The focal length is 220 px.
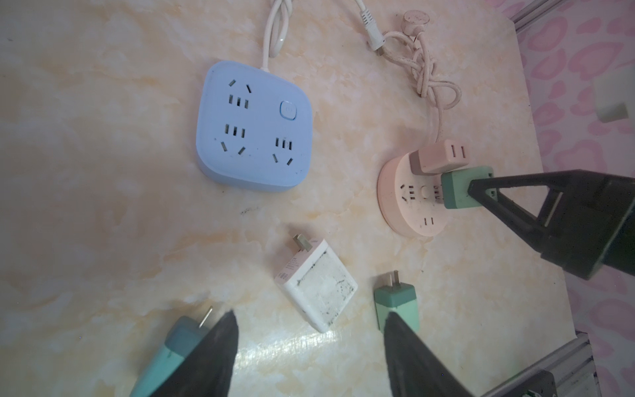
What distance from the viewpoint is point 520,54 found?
0.59m

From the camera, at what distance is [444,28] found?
410mm

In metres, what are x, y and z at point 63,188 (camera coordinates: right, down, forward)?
(-0.170, -0.007, 0.153)

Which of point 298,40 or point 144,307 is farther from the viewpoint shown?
point 298,40

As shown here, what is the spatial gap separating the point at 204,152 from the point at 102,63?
10.7 cm

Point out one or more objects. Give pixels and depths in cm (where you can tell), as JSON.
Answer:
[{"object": "teal blocky adapter", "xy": [172, 346], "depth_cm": 14.4}, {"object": "flat white square adapter", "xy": [319, 288], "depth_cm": 19.0}, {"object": "knotted pink cord", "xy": [426, 75]}, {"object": "rounded square blue power strip", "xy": [254, 126], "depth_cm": 18.8}]

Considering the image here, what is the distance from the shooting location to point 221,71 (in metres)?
0.18

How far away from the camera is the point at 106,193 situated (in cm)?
16.2

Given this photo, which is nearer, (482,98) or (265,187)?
(265,187)

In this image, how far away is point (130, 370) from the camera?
15.3cm

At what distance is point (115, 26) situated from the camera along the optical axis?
0.594ft

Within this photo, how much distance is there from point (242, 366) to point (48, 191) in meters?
0.18

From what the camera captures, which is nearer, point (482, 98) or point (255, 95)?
point (255, 95)

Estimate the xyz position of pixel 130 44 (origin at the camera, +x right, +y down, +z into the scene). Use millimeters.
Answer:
(-149, -120, 184)

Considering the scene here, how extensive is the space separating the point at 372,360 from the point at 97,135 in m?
0.32

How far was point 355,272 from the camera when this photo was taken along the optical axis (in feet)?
0.80

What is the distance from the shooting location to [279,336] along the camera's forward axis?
0.655 feet

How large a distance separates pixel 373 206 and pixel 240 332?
0.610 ft
